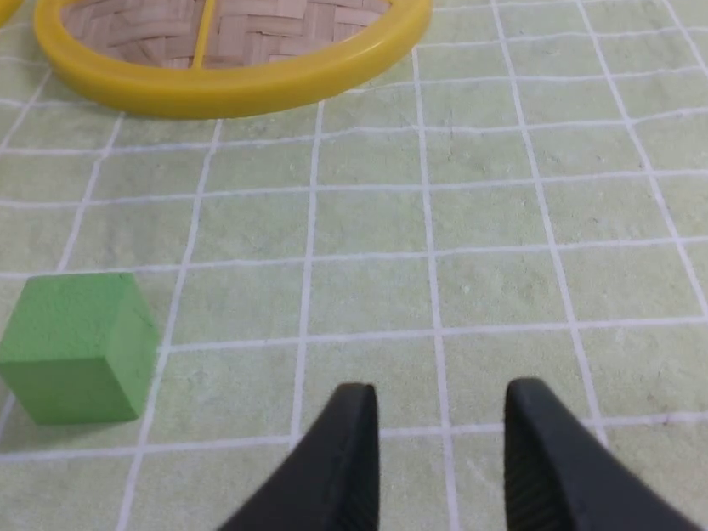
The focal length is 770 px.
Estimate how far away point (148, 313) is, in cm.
26.5
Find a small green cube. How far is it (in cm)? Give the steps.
Location: (76, 347)
Opposite edges: (74, 275), (79, 423)
Apparent size = sqrt((79 - 74)^2 + (423 - 275)^2) = 148 px
Actual size ≈ 4.8 cm
Distance from the camera = focal length * actual size / apparent size = 770 * 4.8 / 148 = 25.0 cm
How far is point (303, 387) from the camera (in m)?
0.26
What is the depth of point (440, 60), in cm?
41.0
